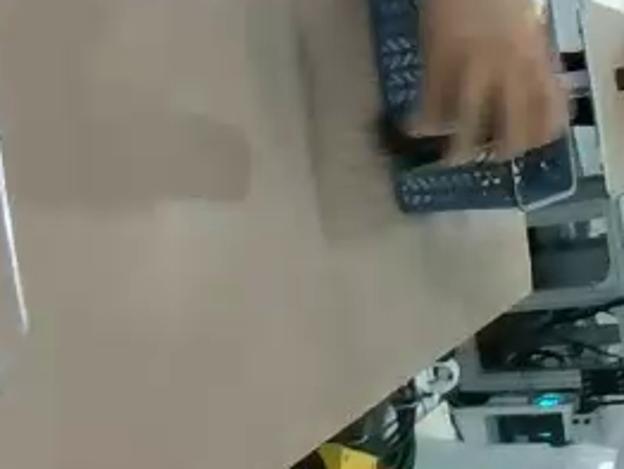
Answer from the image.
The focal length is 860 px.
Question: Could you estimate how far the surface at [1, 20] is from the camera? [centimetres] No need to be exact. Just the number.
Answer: 45

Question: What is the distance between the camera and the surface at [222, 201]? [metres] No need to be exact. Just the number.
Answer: 0.61

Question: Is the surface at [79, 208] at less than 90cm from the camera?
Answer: Yep.

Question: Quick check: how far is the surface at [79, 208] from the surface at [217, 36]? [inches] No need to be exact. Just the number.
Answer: 7

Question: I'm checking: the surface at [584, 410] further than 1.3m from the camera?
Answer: Yep.

